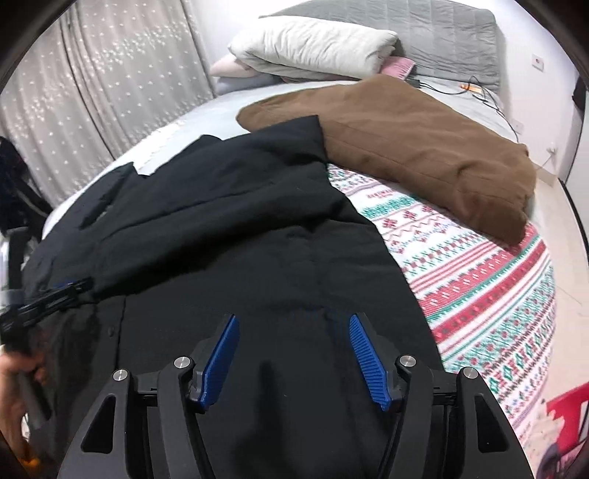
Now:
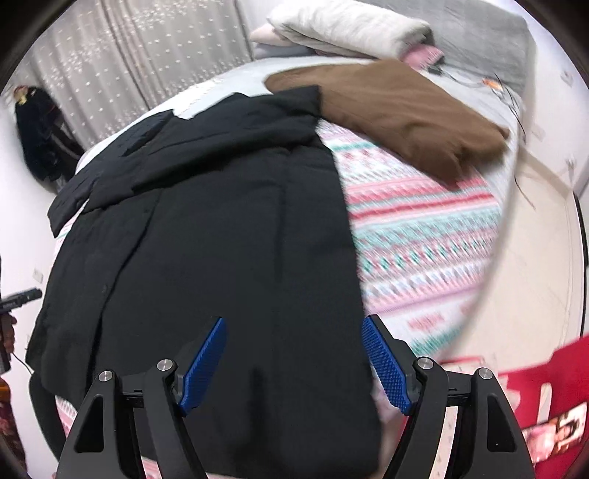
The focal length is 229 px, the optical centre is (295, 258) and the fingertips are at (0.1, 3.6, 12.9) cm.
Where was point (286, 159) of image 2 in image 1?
[308, 248]
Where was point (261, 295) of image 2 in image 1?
out of view
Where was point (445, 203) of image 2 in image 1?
[516, 276]
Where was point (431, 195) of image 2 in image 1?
[501, 269]
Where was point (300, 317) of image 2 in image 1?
out of view
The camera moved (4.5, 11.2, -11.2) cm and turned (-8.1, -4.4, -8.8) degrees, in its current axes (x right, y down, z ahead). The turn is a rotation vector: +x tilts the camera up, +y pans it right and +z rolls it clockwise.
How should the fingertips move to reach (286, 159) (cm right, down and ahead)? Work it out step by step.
In image 1: (308, 248)
Lens distortion: too large to triangulate
Depth by eye: about 31.6 cm
Right of the camera: about -1.3 cm
Down from the camera: about -14.5 cm
From the fingertips = (right, down, depth) - fingertips = (-1.3, -14.5, 31.6) - (0.1, 3.6, 12.9) = (-1.4, -18.1, 18.7) cm
Is that point where the fingertips would close? no
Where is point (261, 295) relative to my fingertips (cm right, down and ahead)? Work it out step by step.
In image 1: out of view, so can't triangulate
Depth by eye: about 21.0 cm
Right of the camera = (x - centre x) * depth / focal length = (261 - 295) * 21.0 / 229 = -3.1 cm
Down from the camera = (y - centre y) * depth / focal length = (295 - 258) * 21.0 / 229 = 3.4 cm
From the fingertips = (right, down, depth) - fingertips = (-3.1, 3.4, 21.0) - (0.1, 3.6, 12.9) = (-3.2, -0.2, 8.1) cm
Is that point where the fingertips would close? no
